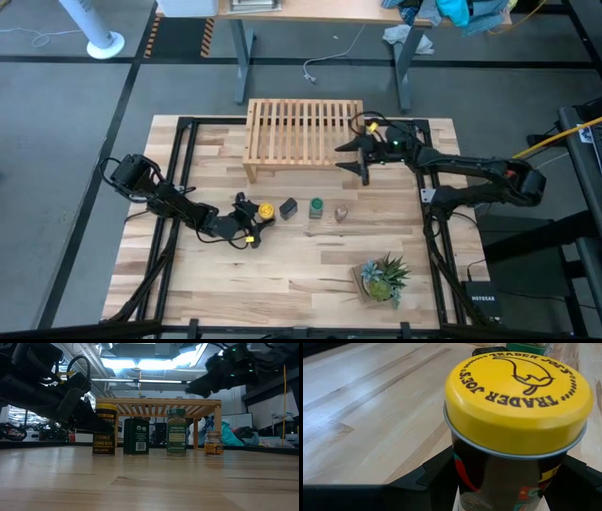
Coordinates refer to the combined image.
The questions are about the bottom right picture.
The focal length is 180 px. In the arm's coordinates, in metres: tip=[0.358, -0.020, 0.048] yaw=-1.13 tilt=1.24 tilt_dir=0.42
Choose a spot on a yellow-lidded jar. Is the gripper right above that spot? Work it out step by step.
Yellow-lidded jar: pixel (519, 403)
Where the gripper would land: (493, 452)
Gap right in the picture ≈ -0.002 m
Gap up in the picture ≈ -0.029 m (measured in the arm's xy plane; from this camera angle, the point appears above the landing spot)
Picture right, in the arm's axes = (cos(yaw), sin(yaw)) = (cos(-1.13), sin(-1.13)) = (0.427, -0.904)
Picture up, in the arm's axes = (-sin(yaw), cos(yaw)) = (0.904, 0.427)
Move = gap right * picture right + gap up * picture up = -0.002 * (0.427, -0.904) + (-0.029) * (0.904, 0.427) = (-0.027, -0.011) m
New position = tip + move = (0.358, -0.020) + (-0.027, -0.011) = (0.331, -0.031) m
Length of the move = sqrt((-0.027)^2 + (-0.011)^2) = 0.029 m
Lined up (within 0.02 m)? 0.029 >= 0.02, so no
